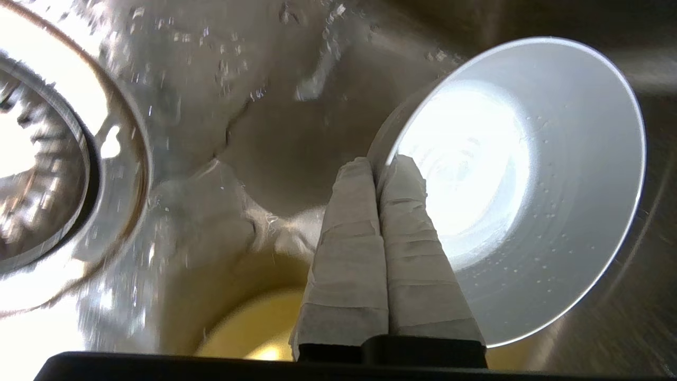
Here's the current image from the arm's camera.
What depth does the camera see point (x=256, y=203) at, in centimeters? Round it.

17

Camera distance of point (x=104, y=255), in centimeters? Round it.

15

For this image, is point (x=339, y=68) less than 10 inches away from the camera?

Yes

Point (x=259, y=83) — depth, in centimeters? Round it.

16

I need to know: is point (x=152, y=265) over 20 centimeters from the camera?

No

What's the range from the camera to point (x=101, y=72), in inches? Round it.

5

